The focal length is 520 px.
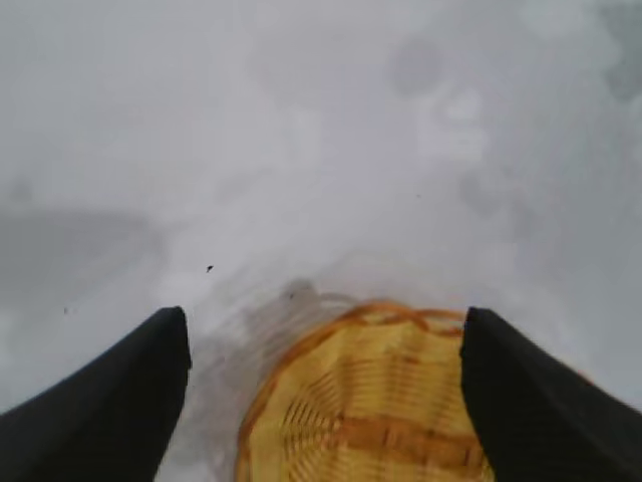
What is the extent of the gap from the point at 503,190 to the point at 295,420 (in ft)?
0.53

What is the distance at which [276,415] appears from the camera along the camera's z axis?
218mm

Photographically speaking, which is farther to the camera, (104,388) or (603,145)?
(603,145)

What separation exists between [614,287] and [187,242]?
0.723ft

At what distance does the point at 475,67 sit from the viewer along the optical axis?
29.2 cm

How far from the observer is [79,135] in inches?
8.89

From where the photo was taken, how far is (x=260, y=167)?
0.823ft

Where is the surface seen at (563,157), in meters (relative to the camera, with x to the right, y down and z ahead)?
(0.134, -0.040, 0.295)

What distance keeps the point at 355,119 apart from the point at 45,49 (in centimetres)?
14.4

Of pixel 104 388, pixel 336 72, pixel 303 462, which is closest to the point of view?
pixel 104 388

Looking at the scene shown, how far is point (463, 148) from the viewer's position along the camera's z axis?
0.924 ft

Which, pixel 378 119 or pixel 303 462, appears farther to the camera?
pixel 378 119

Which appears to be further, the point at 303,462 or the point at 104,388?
the point at 303,462

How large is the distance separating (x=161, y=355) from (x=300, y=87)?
186 millimetres

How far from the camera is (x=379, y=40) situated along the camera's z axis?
0.28 metres

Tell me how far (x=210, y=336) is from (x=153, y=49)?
0.13 meters

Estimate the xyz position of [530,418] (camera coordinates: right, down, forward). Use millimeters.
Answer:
(35, 33, 90)

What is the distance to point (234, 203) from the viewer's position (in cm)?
24.5

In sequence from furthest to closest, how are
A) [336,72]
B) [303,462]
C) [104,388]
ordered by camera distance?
[336,72]
[303,462]
[104,388]

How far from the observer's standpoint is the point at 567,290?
0.884ft

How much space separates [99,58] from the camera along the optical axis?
9.01 inches

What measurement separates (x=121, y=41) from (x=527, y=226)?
0.22m

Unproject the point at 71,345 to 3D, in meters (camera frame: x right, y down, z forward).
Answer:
(-0.107, 0.049, 0.218)
